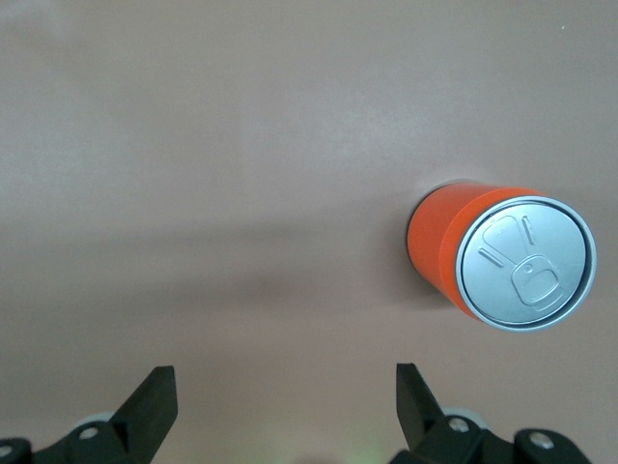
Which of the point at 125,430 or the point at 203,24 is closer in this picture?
the point at 125,430

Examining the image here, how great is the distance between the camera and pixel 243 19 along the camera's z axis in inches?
23.07

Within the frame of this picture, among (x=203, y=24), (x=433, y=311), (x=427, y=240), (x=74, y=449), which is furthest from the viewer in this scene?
(x=433, y=311)

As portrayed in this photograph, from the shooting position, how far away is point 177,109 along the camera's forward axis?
24.00 inches

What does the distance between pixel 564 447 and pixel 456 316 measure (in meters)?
0.599

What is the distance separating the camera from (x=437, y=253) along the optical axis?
0.489 m

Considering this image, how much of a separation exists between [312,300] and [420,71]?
1.375 ft

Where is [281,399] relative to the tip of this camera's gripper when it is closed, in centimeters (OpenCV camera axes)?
(-4.5, 24.8, 52.5)

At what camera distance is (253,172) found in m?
0.624

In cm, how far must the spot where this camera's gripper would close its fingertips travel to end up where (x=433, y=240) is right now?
39.2

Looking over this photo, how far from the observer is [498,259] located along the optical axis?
1.438 feet

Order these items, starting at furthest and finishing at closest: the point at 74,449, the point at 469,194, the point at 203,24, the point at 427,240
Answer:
1. the point at 203,24
2. the point at 427,240
3. the point at 469,194
4. the point at 74,449

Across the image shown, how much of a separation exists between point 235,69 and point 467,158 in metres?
0.406

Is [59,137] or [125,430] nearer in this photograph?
[125,430]

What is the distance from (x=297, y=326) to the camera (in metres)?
0.666

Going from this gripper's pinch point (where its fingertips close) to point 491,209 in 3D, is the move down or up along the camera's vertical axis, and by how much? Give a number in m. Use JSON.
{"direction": "up", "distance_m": 0.088}

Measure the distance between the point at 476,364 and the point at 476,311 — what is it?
0.285 meters

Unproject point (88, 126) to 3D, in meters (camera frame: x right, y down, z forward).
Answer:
(-0.371, -0.178, 0.615)

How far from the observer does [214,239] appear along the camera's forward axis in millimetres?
643

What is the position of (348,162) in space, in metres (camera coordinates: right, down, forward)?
(0.061, -0.117, 0.619)

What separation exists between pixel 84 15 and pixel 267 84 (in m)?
0.309

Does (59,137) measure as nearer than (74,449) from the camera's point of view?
No

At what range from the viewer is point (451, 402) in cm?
68.5

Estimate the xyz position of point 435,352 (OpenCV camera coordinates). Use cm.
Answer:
(22.4, 21.4, 67.0)

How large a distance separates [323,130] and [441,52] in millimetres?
224

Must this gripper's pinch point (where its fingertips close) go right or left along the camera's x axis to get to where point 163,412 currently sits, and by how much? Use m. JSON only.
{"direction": "left", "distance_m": 0.044}

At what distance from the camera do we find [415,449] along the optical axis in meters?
0.088
